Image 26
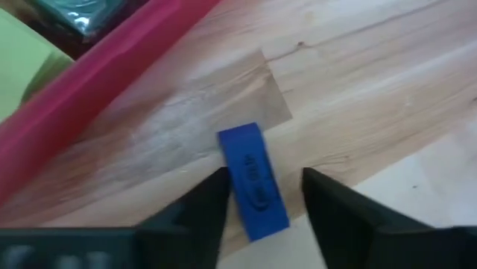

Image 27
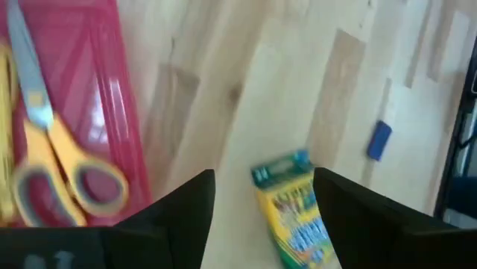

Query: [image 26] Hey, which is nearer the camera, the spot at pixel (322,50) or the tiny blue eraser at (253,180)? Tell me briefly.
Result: The tiny blue eraser at (253,180) is closest.
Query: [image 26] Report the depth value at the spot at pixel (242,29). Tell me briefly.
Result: That's 10.8 centimeters.
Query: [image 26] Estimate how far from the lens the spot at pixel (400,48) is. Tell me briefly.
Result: Roughly 12.1 centimeters from the viewpoint.
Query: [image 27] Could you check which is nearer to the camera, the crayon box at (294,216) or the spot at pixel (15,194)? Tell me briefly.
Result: The spot at pixel (15,194) is nearer.
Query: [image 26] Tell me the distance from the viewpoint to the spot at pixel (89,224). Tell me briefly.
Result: The spot at pixel (89,224) sits about 8.6 centimeters away.
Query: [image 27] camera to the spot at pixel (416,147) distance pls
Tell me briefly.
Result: 32.6 centimeters.
